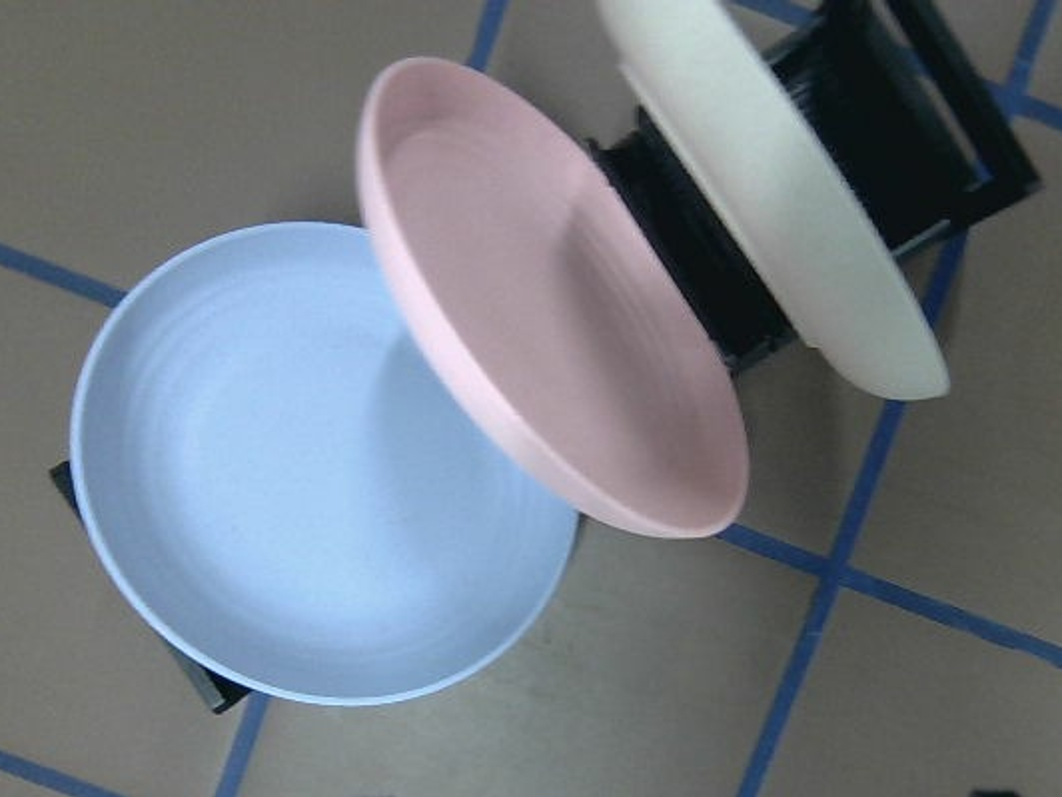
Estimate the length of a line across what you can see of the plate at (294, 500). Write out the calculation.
Actual span ≈ 20.5 cm
Edge pixels: (145, 281), (446, 684)
Span in pixels = √((446 - 145)² + (684 - 281)²) = 503 px
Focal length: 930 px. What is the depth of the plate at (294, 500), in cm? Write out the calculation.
Distance from the camera = focal length · actual span / span in pixels = 930 · 20.5 / 503 = 37.9 cm
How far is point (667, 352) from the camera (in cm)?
39.3
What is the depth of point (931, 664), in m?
0.44
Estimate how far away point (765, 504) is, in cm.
43.7
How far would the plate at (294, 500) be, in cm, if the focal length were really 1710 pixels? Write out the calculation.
Distance from the camera = focal length · actual span / span in pixels = 1710 · 20.5 / 503 = 69.7 cm
